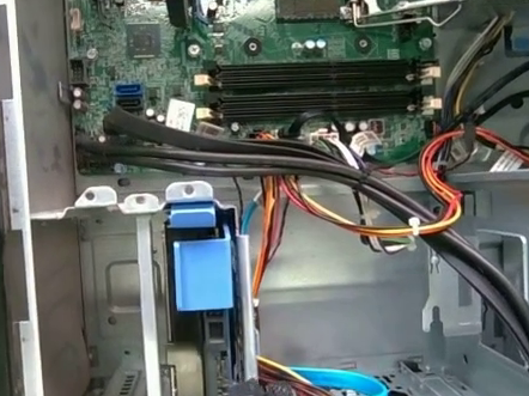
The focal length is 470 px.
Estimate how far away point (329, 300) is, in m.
0.34
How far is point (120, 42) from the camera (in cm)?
30.7
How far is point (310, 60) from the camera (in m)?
0.32
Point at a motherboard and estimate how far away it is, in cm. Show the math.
Location: (211, 28)
Endpoints: (67, 40), (433, 40)
Span in pixels = 433 - 67 = 366 px
True span ≈ 24.3 cm
Distance = focal length · true span / span in pixels = 470 · 24.3 / 366 = 31.2 cm
